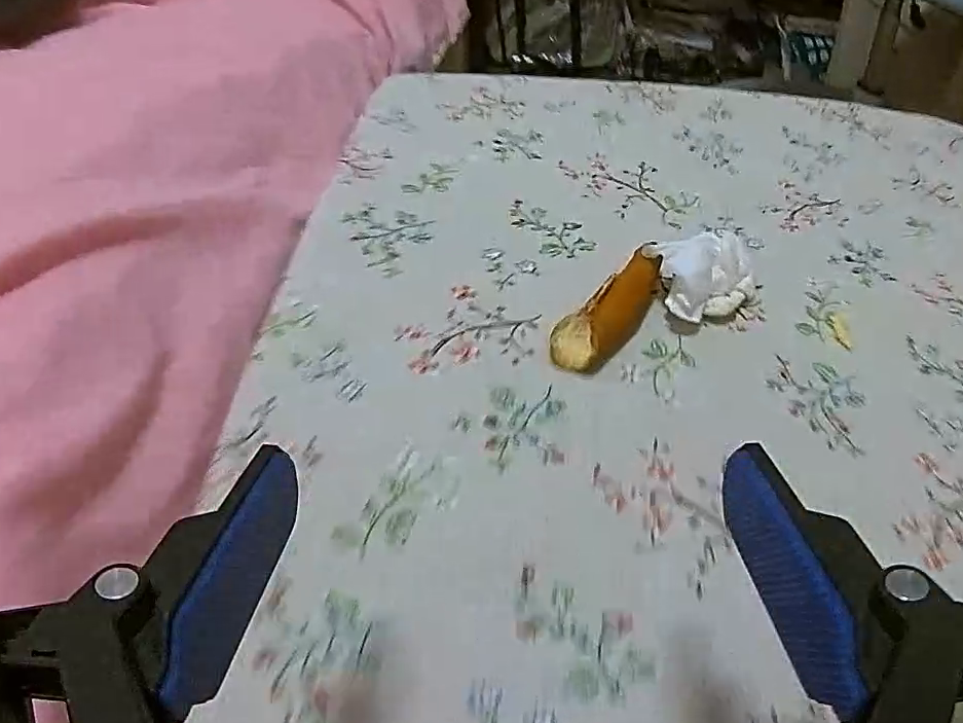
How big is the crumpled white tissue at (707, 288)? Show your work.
Physical span ≈ 3.8 cm
Edge pixels: (697, 234), (714, 321)
Span in the image = √((714 − 697)² + (321 − 234)²) = 89 px
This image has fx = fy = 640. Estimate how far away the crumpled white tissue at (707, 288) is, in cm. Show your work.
Distance = focal length × physical span / span in the image = 640 × 3.8 / 89 = 27.3 cm
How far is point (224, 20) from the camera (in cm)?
43.0
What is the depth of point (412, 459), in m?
0.21
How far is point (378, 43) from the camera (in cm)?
48.1
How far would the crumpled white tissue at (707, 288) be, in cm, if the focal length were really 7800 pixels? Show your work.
Distance = focal length × physical span / span in the image = 7800 × 3.8 / 89 = 333.0 cm
